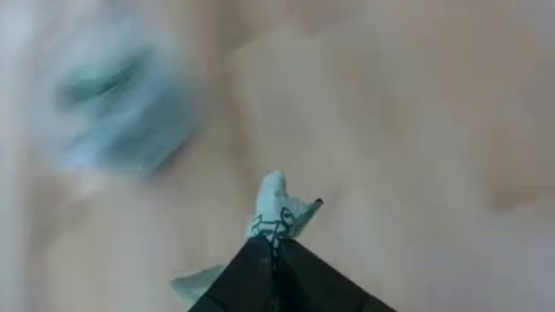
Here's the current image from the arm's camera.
Which has the larger depth value, the surface at <451, 270> or the surface at <290, 175>?
Options: the surface at <290, 175> | the surface at <451, 270>
the surface at <290, 175>
What is the depth value of the surface at <497, 205>?
Options: 18 cm | 36 cm | 75 cm
18 cm
What's the camera's distance to the surface at <434, 184>?
Options: 67 cm | 19 cm | 36 cm
19 cm
Tell me the distance between the camera and the surface at <421, 186>.
Options: 36 cm | 19 cm
19 cm
How far from the camera would you say the surface at <256, 30> is?
Options: 26 cm | 51 cm
26 cm
